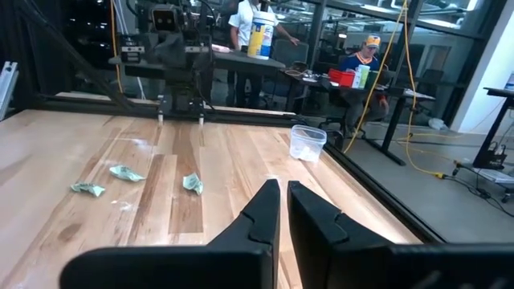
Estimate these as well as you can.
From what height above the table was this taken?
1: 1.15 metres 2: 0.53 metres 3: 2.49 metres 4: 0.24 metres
4
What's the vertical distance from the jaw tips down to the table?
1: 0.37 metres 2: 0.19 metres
2
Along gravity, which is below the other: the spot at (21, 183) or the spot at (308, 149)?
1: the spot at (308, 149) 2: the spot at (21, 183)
2
